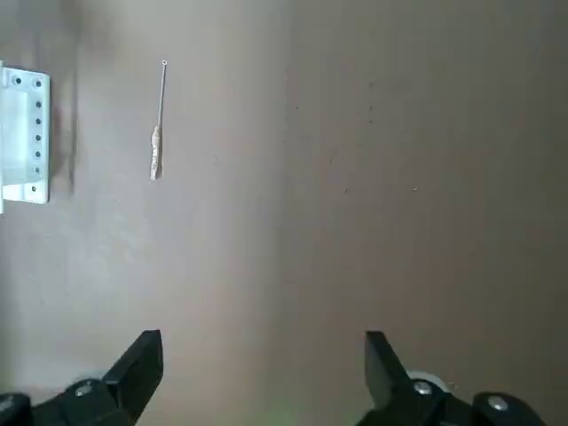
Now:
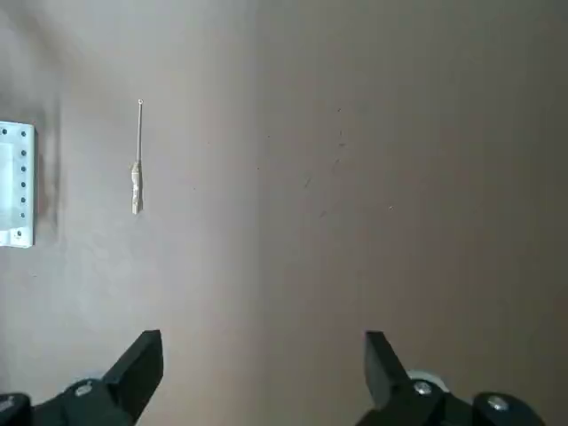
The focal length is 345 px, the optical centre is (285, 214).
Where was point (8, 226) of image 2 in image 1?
[22, 180]
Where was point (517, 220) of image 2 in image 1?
[540, 212]
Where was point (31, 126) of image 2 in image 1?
[46, 76]
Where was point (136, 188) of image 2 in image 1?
[155, 153]
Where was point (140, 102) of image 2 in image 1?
[164, 63]
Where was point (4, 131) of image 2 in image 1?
[18, 80]
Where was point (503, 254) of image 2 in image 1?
[521, 245]
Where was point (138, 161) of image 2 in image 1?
[159, 126]
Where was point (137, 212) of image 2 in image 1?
[155, 179]
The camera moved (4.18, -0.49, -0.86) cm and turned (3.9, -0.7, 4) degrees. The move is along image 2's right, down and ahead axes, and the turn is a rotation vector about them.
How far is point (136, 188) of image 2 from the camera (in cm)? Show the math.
In image 1: (155, 153)
Lens distortion: small
With the camera's turn undone = (155, 153) rotated by (-3.9, 0.7, -4) degrees = (158, 186)
Parallax in x = 158 - 136 = 22 px
Pixels from centre = 158 - 285 = -127 px
Depth = (focal length × move right - pixels from centre × move ahead) / parallax = (345 × 4.18 - (-127) × (-0.86)) / 22 = (1442.1 - 109.22) / 22 = 1332.88 / 22 = 60.6 cm
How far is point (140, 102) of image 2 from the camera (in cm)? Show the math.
In image 1: (164, 63)
Lens distortion: small
With the camera's turn undone = (164, 63) rotated by (-3.9, 0.7, -4) degrees = (163, 99)
Parallax in x = 163 - 140 = 23 px
Pixels from centre = 163 - 285 = -122 px
Depth = (focal length × move right - pixels from centre × move ahead) / parallax = (345 × 4.18 - (-122) × (-0.86)) / 23 = (1442.1 - 104.92) / 23 = 1337.18 / 23 = 58.1 cm
